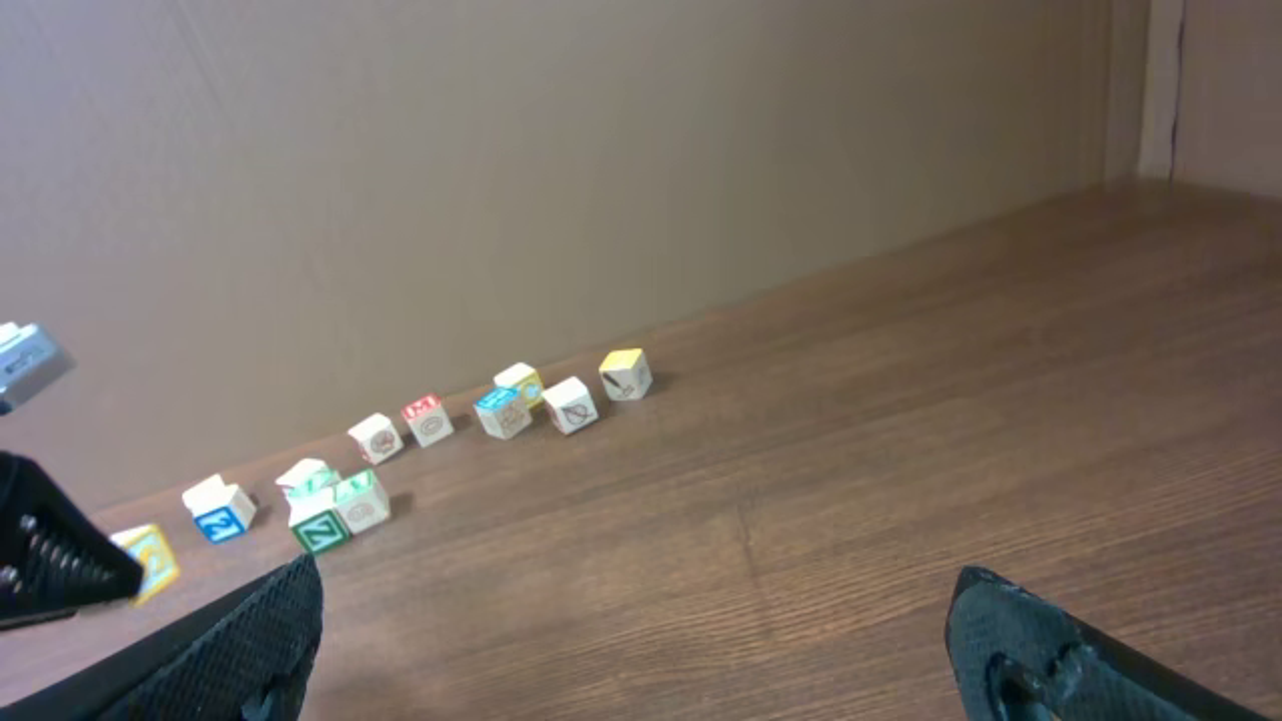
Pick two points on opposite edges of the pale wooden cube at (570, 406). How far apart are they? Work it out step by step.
Real span ≈ 3.9 cm
Opposite edges: (559, 383), (581, 428)
Span in the image = √((581 - 559)² + (428 - 383)²) = 50 px
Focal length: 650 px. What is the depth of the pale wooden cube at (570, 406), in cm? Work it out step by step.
Depth = focal length · real span / span in the image = 650 · 3.9 / 50 = 50.7 cm
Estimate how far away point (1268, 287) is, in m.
0.41
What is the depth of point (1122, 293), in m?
0.45
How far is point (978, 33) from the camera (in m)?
0.55
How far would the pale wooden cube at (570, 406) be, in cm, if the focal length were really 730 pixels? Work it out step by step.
Depth = focal length · real span / span in the image = 730 · 3.9 / 50 = 56.9 cm
